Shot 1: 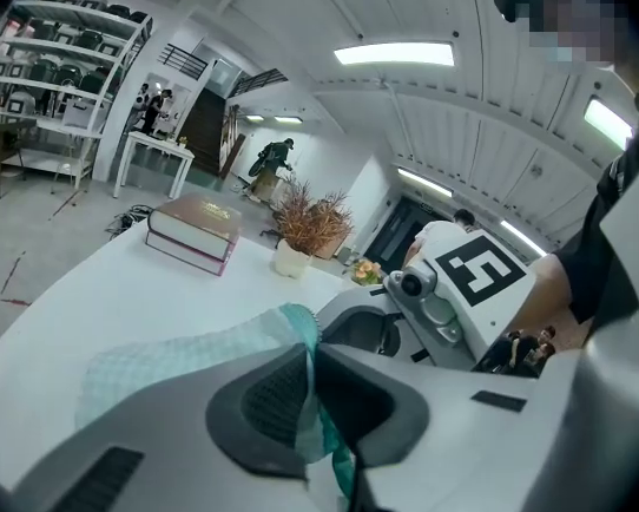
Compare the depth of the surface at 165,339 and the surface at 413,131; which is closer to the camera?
The surface at 165,339

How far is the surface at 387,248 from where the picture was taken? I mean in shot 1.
Around 5.15 metres

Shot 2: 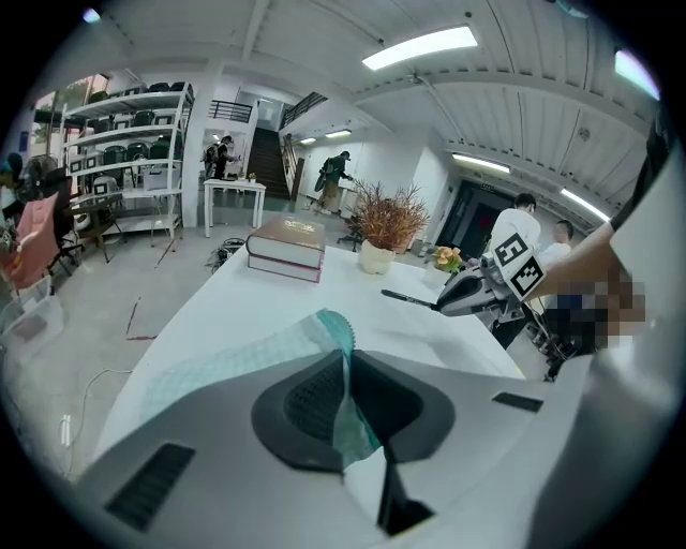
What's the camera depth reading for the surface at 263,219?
Around 2.66 metres

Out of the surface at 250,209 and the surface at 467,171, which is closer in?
The surface at 250,209

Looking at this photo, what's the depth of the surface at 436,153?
Around 2.70 metres

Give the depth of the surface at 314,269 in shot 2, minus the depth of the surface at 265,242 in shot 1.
-2.36 metres

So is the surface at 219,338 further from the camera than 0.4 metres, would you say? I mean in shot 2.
No

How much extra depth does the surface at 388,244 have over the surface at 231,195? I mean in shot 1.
Around 1.72 metres

